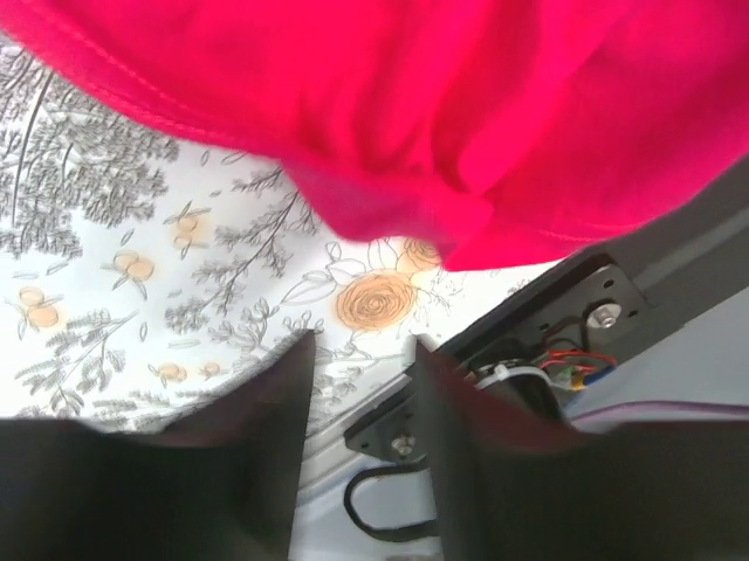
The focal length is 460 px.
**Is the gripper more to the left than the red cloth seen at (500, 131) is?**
Yes

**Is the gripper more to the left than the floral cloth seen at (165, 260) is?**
No

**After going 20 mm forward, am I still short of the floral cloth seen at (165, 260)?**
Yes

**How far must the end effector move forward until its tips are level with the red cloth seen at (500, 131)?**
Approximately 50 mm

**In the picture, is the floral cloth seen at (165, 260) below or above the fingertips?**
Above

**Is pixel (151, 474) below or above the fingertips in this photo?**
Below

